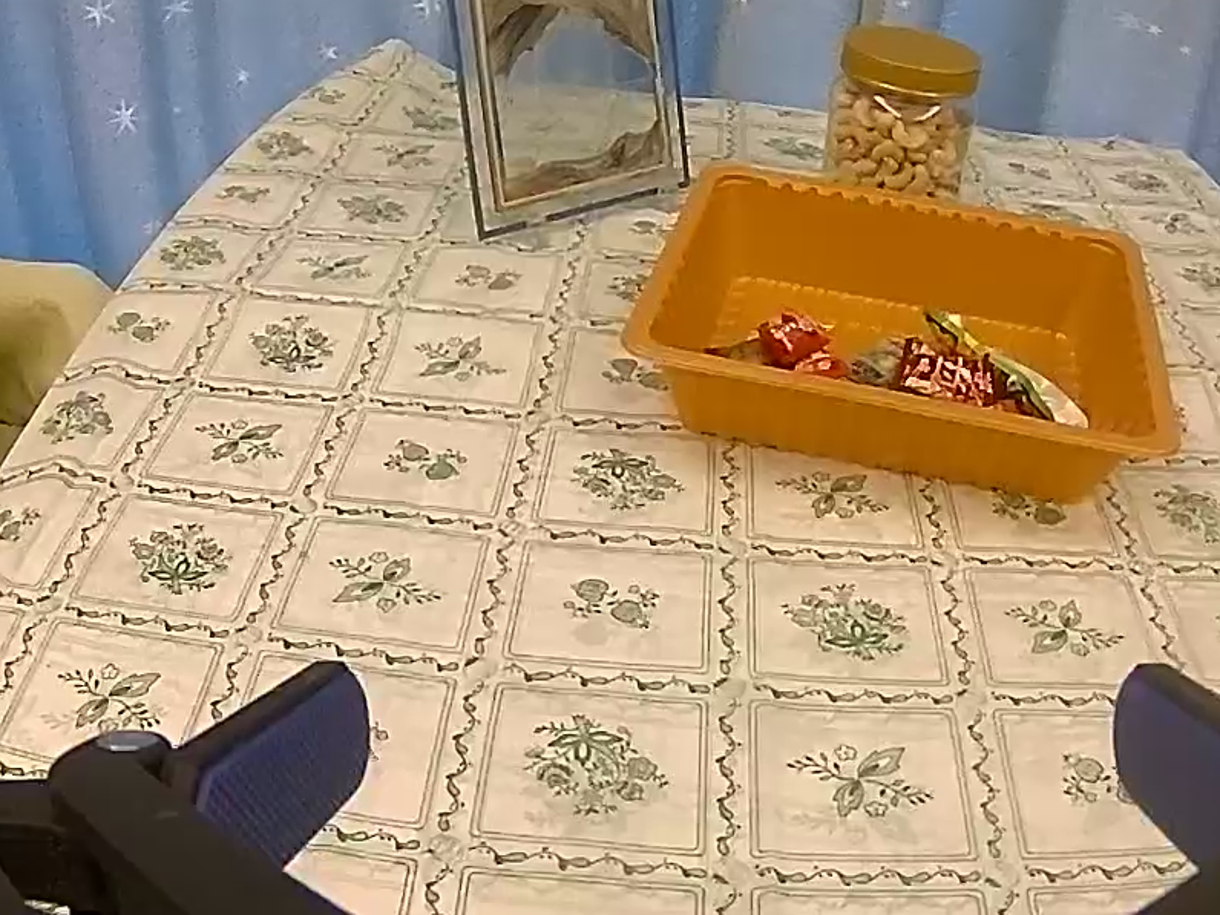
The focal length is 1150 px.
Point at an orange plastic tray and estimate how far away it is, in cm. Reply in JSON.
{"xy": [1058, 239], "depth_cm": 67.8}
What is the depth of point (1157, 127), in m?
1.037
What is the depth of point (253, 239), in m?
0.710
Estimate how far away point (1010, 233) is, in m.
0.681
